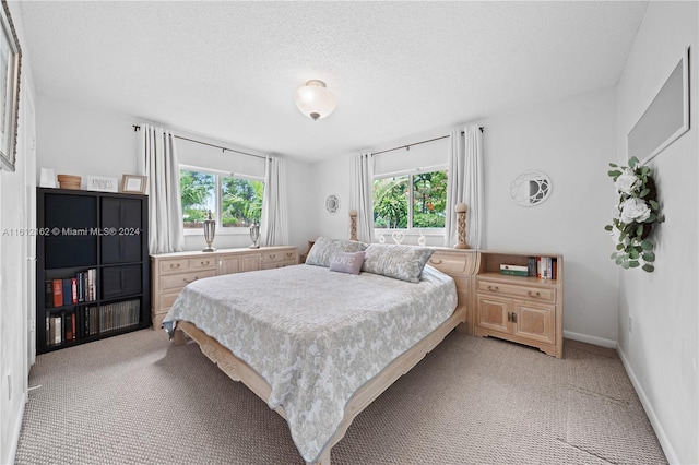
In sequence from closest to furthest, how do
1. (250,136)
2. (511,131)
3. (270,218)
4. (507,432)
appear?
(507,432), (511,131), (250,136), (270,218)

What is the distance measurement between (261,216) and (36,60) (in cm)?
283

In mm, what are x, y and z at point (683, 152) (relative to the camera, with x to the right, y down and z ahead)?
(1537, -370, 1230)

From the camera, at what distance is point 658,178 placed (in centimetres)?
150

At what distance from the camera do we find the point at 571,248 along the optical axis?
2699 mm

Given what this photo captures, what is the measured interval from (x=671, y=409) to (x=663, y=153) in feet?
4.33

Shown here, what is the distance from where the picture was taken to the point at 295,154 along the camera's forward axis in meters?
4.66

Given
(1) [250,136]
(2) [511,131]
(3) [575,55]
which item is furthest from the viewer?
(1) [250,136]

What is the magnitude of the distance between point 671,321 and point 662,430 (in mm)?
589

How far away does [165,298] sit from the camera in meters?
3.08

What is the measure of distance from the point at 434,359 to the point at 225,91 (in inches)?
124

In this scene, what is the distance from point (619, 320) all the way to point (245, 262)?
13.6 ft

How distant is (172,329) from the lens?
2479 millimetres

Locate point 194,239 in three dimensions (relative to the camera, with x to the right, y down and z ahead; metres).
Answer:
(-2.20, 0.10, 3.80)

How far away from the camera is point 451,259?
307 cm

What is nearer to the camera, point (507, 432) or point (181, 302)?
point (507, 432)

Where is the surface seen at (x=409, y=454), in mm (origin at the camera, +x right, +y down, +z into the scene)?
(305, 1140, 1370)

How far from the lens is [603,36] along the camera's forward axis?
1854 millimetres

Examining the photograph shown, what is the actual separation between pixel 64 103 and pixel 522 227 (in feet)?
16.6

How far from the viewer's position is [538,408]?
1.70 m

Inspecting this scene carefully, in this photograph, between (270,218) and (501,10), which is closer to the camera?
(501,10)

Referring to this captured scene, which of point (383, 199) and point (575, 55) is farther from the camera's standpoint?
point (383, 199)

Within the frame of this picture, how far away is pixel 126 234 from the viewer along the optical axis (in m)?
2.94
